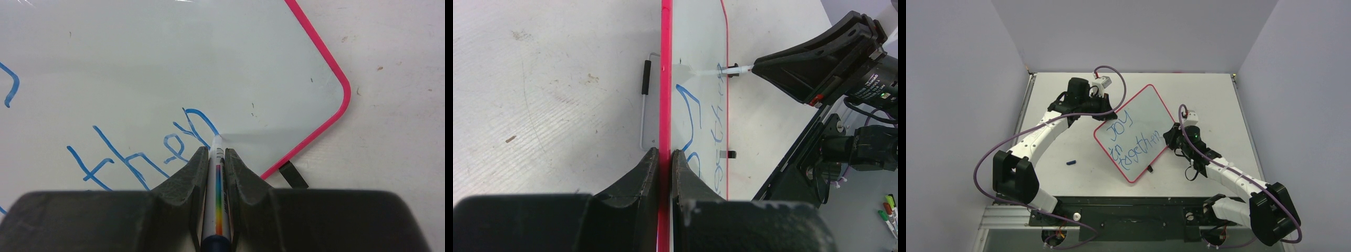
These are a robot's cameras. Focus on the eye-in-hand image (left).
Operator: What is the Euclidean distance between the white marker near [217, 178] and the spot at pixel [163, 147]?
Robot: 3.5 inches
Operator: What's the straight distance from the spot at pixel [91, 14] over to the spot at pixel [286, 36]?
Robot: 5.1 inches
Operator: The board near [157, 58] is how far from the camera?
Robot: 6.2 inches
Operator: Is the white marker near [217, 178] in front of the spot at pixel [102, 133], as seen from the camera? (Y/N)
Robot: Y
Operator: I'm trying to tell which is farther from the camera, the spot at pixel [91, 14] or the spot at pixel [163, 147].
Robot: the spot at pixel [163, 147]
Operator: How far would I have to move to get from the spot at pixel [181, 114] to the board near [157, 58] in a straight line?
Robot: 1.7 inches
